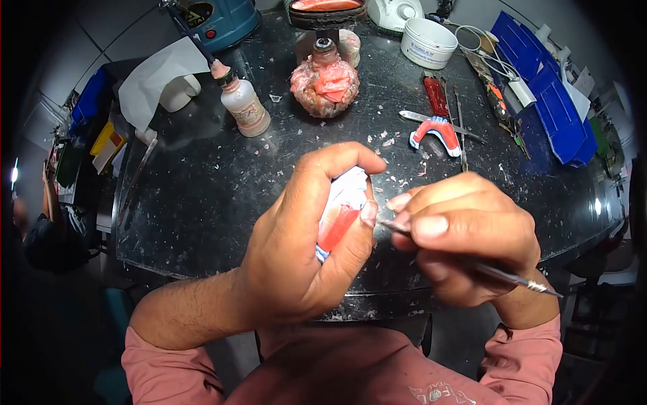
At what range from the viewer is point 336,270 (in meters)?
0.108

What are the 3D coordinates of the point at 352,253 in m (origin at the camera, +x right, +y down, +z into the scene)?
(0.012, 0.025, 0.106)

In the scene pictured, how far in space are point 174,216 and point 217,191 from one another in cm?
8.1

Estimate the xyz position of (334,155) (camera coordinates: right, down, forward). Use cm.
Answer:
(0.3, -2.5, 10.0)

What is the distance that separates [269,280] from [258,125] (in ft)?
0.661

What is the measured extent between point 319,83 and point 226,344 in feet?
3.997

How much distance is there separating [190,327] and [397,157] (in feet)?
0.973

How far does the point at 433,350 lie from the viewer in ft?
2.815

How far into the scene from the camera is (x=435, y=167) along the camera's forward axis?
0.771ft

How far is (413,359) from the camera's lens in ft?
0.719

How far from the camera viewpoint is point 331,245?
0.361ft

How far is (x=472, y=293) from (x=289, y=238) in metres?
0.103

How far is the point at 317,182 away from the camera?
0.096 m

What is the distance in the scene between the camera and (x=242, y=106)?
191 millimetres

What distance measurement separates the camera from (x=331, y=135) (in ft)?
0.804

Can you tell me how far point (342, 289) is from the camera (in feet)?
0.366

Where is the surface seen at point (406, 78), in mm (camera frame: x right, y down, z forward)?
(120, -197, 262)

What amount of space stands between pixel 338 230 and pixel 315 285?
35mm
